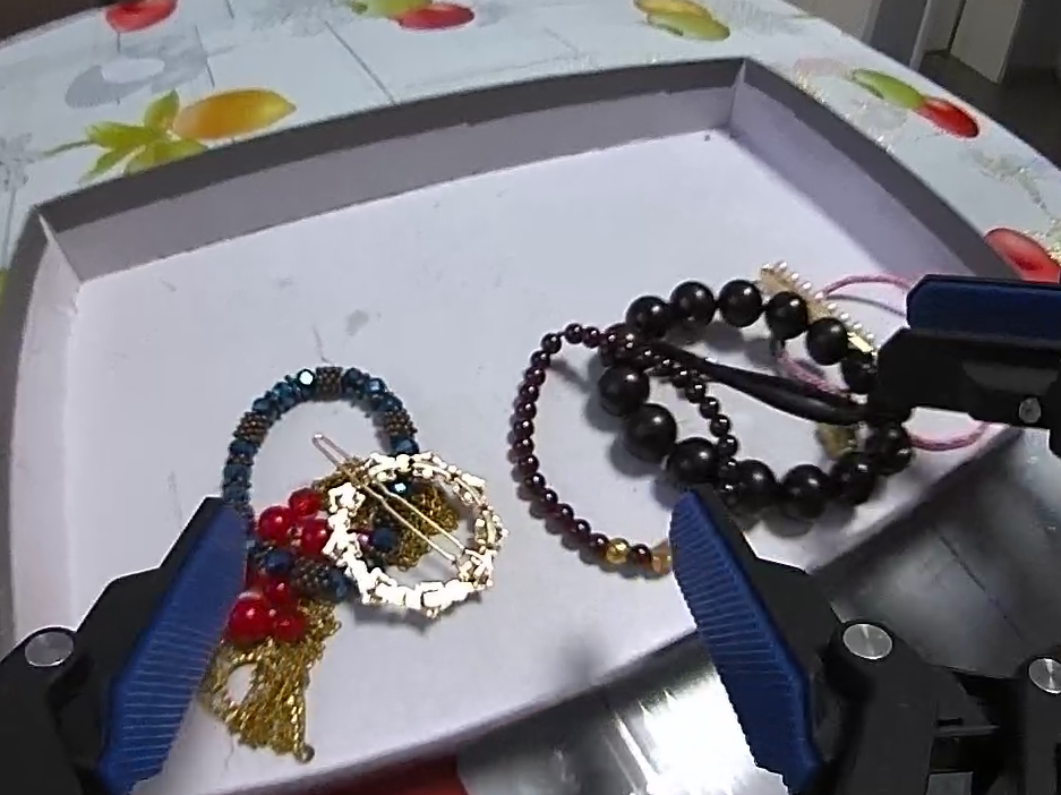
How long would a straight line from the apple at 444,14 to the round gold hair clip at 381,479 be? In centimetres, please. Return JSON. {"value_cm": 33.7}
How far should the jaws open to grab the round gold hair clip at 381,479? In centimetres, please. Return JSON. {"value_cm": 4.0}
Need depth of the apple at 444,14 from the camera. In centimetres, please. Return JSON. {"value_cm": 40.5}
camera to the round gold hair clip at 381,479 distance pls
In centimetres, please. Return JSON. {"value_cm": 16.0}
